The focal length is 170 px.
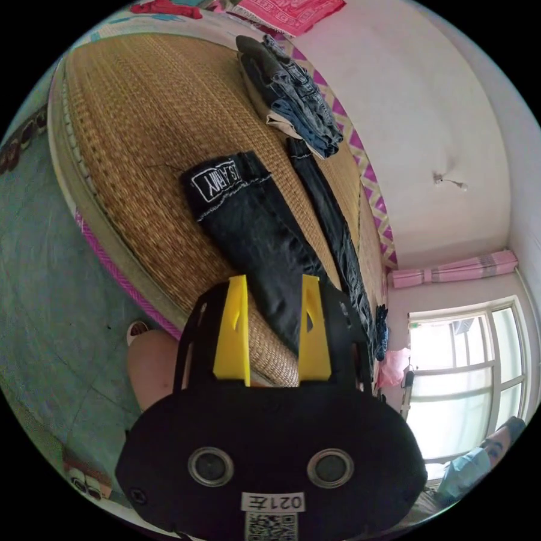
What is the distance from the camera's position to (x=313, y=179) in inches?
18.74

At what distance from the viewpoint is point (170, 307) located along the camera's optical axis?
0.177m

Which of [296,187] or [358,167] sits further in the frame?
[358,167]

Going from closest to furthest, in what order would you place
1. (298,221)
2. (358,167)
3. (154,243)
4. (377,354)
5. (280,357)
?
1. (154,243)
2. (280,357)
3. (298,221)
4. (377,354)
5. (358,167)

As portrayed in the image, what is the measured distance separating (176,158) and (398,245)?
9.745 ft

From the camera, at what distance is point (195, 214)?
7.66 inches

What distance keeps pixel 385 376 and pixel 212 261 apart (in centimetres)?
194.8

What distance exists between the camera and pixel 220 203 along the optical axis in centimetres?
21.1

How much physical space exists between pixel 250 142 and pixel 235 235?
0.228 meters

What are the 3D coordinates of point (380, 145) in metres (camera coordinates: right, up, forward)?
(1.319, 1.528, 1.453)

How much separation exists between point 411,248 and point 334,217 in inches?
100.17

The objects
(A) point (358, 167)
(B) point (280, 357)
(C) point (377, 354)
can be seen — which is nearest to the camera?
(B) point (280, 357)

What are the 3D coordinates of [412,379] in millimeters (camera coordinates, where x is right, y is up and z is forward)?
(1690, -1291, 1314)

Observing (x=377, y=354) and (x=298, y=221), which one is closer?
(x=298, y=221)

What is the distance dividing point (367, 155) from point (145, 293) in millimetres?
2460

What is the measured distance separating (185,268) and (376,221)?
2.670 m

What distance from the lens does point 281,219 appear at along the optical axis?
0.328 m

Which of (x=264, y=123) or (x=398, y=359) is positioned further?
(x=398, y=359)

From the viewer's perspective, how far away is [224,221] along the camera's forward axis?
219 mm

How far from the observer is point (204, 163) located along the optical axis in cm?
20.7

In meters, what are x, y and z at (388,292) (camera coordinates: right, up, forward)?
(1.912, -0.344, 2.350)

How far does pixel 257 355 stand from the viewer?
248 millimetres

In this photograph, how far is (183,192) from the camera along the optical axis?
0.189 meters
